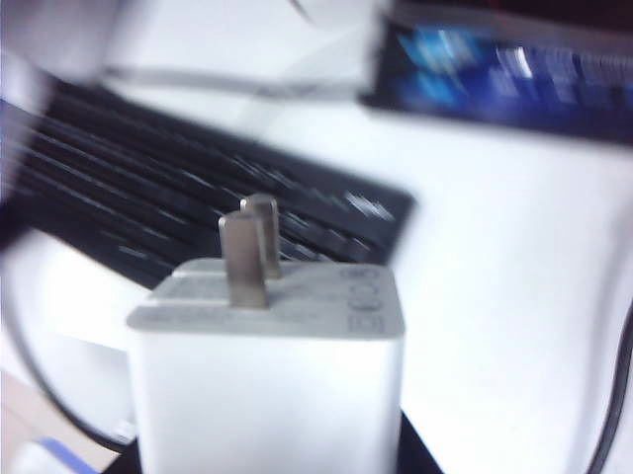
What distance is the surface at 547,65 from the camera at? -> Approximately 30.0 centimetres.
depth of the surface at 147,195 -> Approximately 40.9 centimetres.
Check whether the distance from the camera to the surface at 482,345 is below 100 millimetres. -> No.
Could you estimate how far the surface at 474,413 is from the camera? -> Approximately 29.0 centimetres.
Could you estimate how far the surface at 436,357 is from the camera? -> Approximately 30.4 centimetres.
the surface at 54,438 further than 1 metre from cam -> No.
